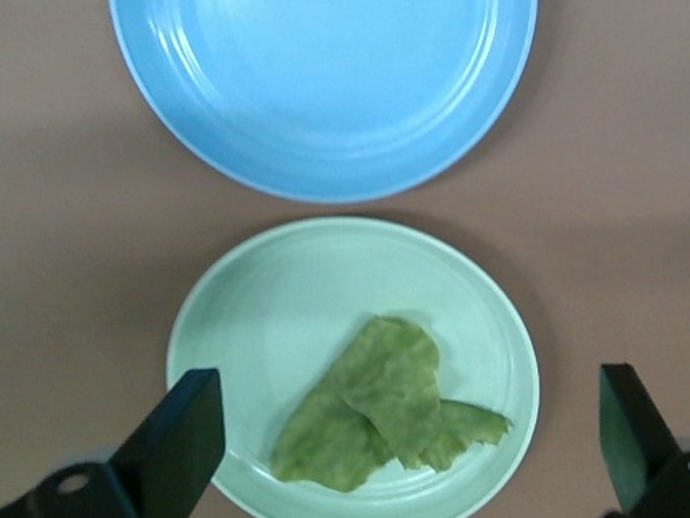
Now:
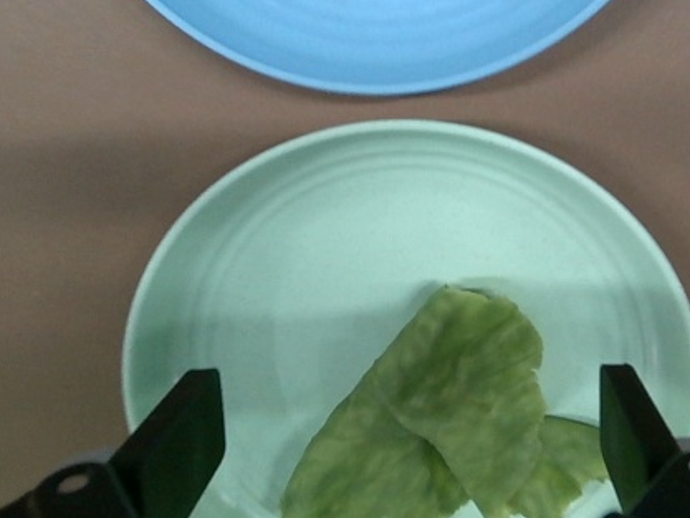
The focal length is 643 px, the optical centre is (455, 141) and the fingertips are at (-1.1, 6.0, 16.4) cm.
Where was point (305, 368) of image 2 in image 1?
[285, 368]
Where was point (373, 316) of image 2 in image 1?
[329, 336]
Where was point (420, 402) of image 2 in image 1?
[359, 391]
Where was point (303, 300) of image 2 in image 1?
[283, 325]
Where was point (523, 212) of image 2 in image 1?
[427, 269]
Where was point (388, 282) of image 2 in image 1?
[339, 313]
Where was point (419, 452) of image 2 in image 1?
[360, 423]
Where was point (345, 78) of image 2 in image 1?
[308, 190]
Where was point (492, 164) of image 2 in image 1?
[404, 241]
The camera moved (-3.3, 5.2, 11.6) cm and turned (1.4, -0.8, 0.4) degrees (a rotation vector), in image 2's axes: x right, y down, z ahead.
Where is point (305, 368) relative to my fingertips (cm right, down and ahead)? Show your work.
Same point in image 1: (285, 368)
Lens distortion: small, but the shift is too small to rely on once the turn is undone
Depth by eye ≈ 23.7 cm
Right of the camera = (x - centre x) · depth / focal length = (305 - 455) · 23.7 / 643 = -5.5 cm
Down from the camera = (y - centre y) · depth / focal length = (368 - 141) · 23.7 / 643 = 8.4 cm
From the fingertips = (right, down, depth) - fingertips = (-5.5, 8.4, 23.7) - (-1.1, 6.0, 16.4) = (-4.4, 2.4, 7.3) cm
Between the fingers? no
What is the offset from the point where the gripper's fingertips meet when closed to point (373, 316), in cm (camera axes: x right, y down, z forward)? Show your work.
Same point in image 1: (329, 336)
Lens distortion: small
With the camera's turn undone = (329, 336) rotated by (-1.4, 0.8, -0.4) degrees = (339, 354)
Disparity in y = 354 - 316 = 38 px
Pixels from centre = 354 - 141 = 213 px
Depth = (focal length · move down - pixels from centre · move ahead) / disparity = (643 · 5.2 - 213 · 11.6) / 38 = (3343.6 - 2470.8) / 38 = 872.8 / 38 = 23.0 cm
Right of the camera = (x - centre x) · depth / focal length = (373 - 455) · 23.0 / 643 = -2.9 cm
Down from the camera = (y - centre y) · depth / focal length = (316 - 141) · 23.0 / 643 = 6.3 cm
From the fingertips = (right, down, depth) - fingertips = (-2.9, 6.3, 23.0) - (-1.1, 6.0, 16.4) = (-1.8, 0.3, 6.6) cm
Between the fingers? no
